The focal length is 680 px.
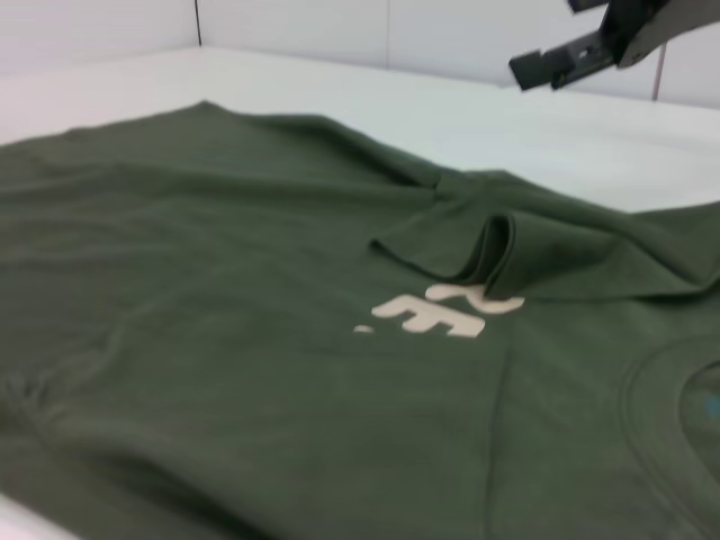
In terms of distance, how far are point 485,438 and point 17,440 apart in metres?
0.180

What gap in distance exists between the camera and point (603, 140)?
66.9cm

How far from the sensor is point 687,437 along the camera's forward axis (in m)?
0.270

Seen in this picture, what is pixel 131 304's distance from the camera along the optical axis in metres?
0.368

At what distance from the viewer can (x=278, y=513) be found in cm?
23.0

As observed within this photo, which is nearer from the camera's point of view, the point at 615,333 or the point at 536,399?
the point at 536,399

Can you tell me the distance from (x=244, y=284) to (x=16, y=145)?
0.389 metres

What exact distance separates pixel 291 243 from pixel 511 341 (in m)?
0.165

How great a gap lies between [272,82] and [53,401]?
722mm

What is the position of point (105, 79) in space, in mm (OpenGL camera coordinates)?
(-343, 272, -959)

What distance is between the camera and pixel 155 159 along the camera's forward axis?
60.7cm

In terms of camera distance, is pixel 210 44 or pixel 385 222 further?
pixel 210 44

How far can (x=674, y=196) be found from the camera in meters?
0.523

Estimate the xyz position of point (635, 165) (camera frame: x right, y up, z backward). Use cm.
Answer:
(24.2, 9.3, -59.2)

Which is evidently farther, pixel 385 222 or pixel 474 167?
pixel 474 167

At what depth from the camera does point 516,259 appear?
36.1 centimetres

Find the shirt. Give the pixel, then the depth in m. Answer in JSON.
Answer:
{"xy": [226, 282], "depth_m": 0.388}

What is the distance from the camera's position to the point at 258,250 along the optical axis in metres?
0.430
